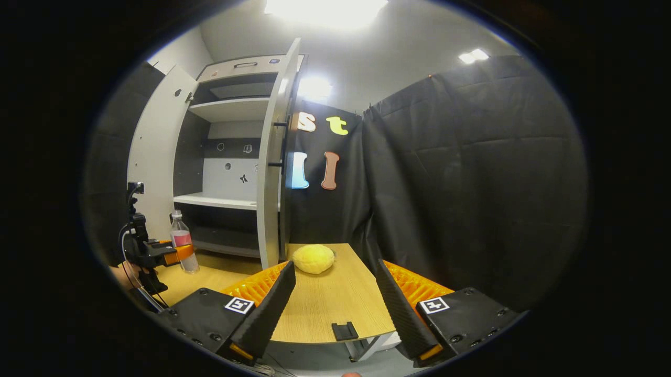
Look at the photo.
**Question:** Is point (354,132) further away from the camera than point (221,158)? (yes/no)
**Answer:** Yes.

**Question:** Which is closer to the camera if you compare point (360,291) and point (292,303)?
**Answer:** point (292,303)

**Question:** what is distance of point (288,308) to the camera
[millimetres] No need to be exact. Digits only.
**Answer:** 411

**Question:** Let me know the depth of point (204,259). [millimetres] No need to be exact. Digits only.
**Answer:** 568

**Question:** Depth of point (230,278) from the viewer? [millimetres] No need to be exact. Digits only.
**Answer:** 512

